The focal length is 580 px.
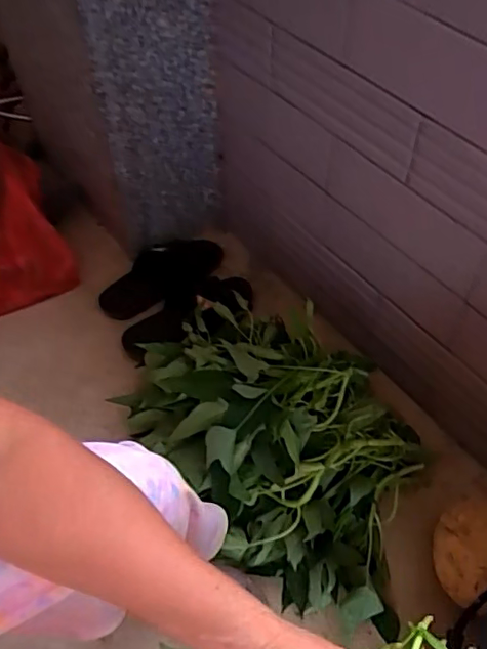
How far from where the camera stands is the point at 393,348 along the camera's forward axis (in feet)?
3.33

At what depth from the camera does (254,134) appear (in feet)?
3.55

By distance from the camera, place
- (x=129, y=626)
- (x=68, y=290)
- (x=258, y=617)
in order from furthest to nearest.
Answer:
1. (x=68, y=290)
2. (x=129, y=626)
3. (x=258, y=617)

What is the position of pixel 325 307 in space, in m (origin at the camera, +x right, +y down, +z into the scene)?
(0.160, -0.031, 1.122)

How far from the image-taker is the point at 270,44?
3.068 ft

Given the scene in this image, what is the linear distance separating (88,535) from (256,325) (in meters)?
0.59

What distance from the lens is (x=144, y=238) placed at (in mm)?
1227

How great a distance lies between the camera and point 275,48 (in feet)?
3.04

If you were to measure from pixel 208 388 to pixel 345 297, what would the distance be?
36.7cm

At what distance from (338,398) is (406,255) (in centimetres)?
24.7

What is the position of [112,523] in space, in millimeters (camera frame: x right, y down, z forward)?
(-80, 123, 356)

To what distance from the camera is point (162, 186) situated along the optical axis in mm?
1133

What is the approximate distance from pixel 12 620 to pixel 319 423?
0.49 metres

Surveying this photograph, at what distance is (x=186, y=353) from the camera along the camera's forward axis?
89.4 cm

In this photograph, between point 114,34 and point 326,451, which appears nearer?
point 326,451

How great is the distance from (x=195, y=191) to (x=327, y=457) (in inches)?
25.25

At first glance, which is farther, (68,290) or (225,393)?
(68,290)

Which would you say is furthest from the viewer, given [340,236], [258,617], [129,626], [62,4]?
[340,236]

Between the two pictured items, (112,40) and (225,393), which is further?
(112,40)

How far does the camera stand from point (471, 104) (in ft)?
2.23

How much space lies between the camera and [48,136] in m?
1.29

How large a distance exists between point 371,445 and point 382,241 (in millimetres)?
320

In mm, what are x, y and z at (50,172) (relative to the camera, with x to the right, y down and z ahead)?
(-435, -341, 1383)
